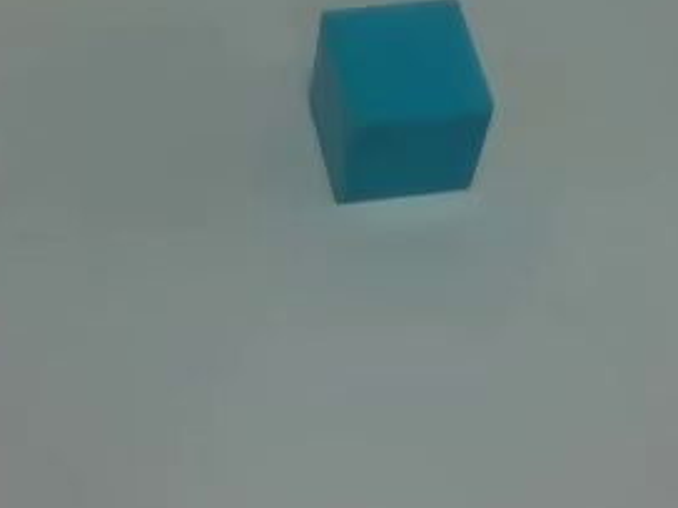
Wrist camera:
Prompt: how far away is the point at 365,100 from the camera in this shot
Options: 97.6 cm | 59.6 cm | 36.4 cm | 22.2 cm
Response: 36.4 cm

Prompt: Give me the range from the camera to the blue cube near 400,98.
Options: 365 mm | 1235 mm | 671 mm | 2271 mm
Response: 365 mm

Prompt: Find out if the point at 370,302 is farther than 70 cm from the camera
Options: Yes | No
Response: No

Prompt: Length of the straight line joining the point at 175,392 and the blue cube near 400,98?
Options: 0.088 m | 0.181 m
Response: 0.088 m

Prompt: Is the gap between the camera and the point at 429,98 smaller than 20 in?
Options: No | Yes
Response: Yes

